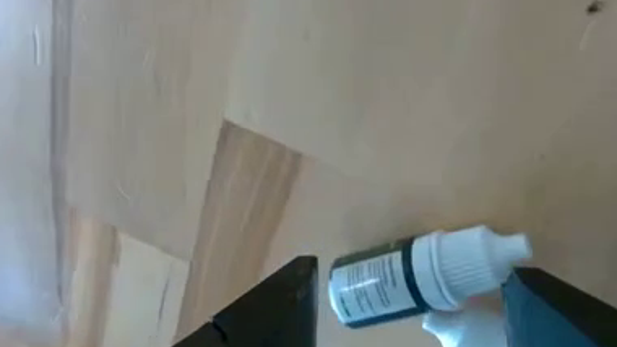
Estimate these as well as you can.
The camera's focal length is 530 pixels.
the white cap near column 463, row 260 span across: 15 millimeters
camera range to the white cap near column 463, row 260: 119 millimeters
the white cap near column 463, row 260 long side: 26 millimeters
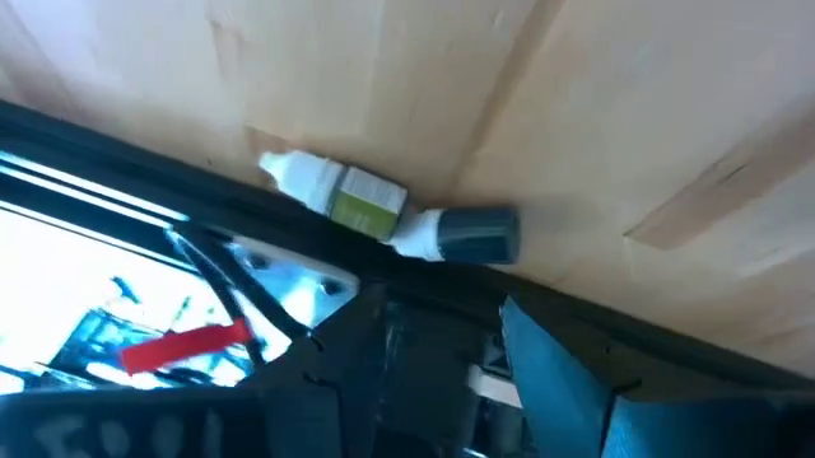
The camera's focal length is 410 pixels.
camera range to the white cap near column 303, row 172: 131 millimeters
